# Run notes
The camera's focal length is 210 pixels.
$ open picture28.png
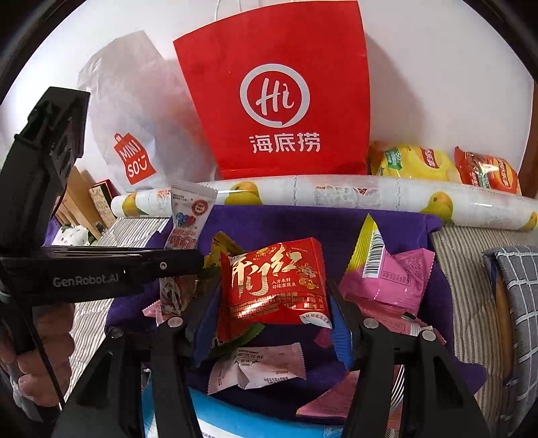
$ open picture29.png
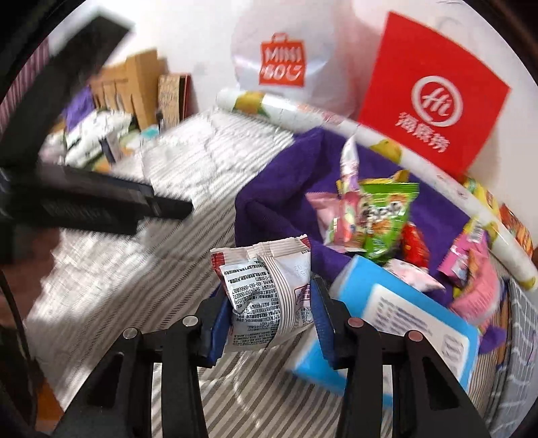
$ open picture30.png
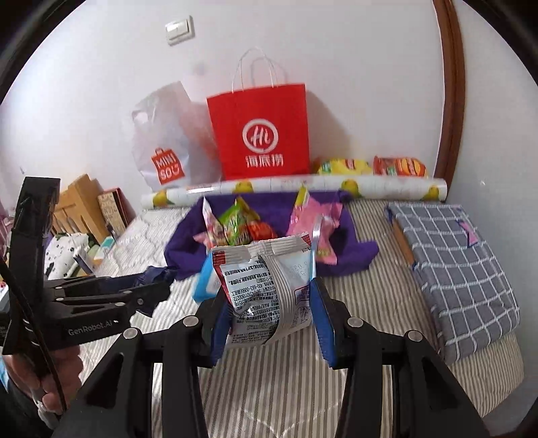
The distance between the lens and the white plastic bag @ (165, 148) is 45.3 cm.
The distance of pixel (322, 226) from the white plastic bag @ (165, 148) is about 43.3 cm.
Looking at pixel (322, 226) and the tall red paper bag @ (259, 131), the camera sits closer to pixel (322, 226).
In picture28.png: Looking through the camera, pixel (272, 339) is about 17.0 cm away.
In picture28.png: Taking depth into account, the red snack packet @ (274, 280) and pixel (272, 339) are 10.4 cm apart.
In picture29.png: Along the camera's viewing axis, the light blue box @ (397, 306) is 11.4 cm out.
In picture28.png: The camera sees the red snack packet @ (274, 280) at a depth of 9.8 cm.
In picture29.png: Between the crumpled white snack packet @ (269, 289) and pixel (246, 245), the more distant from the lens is pixel (246, 245).
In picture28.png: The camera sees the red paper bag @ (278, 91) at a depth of 20.1 cm.
